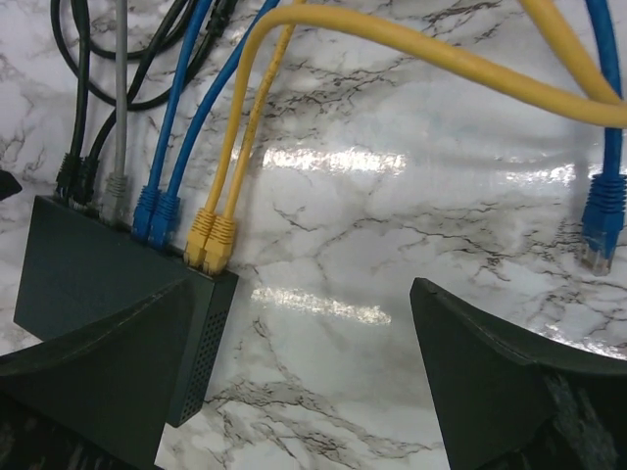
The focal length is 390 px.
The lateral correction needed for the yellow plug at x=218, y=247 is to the left.
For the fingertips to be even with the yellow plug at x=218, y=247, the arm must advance 6 cm.
